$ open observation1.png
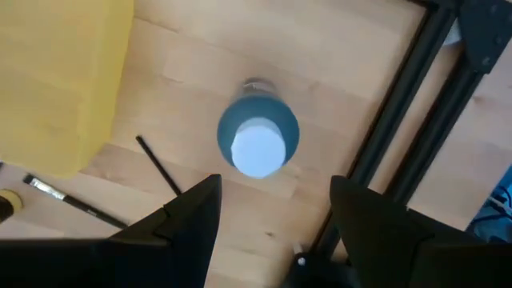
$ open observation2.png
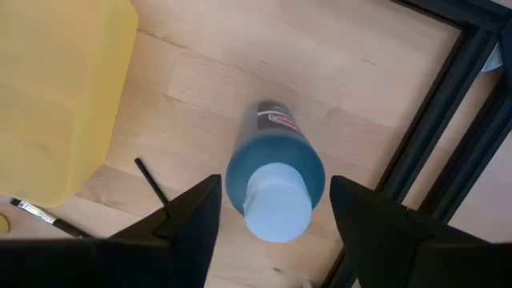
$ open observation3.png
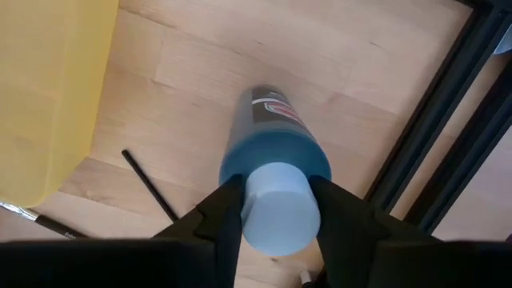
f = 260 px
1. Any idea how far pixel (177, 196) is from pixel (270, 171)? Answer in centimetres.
19.8 centimetres.
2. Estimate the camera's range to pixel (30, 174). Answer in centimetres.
25.7 centimetres.
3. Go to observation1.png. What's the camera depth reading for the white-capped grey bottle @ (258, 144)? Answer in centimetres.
12.7 centimetres.
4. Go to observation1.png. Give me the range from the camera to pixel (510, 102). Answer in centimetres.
27.7 centimetres.
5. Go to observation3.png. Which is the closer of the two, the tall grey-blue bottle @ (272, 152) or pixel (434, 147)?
The tall grey-blue bottle @ (272, 152).
